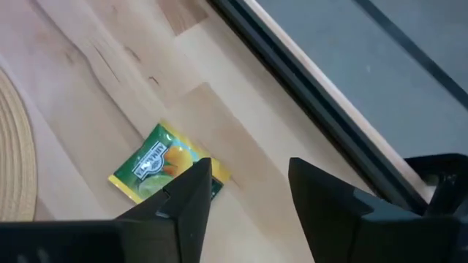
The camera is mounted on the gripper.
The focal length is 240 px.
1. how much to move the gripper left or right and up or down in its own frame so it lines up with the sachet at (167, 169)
65 mm to the left and 43 mm down.
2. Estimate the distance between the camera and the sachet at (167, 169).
195 mm.
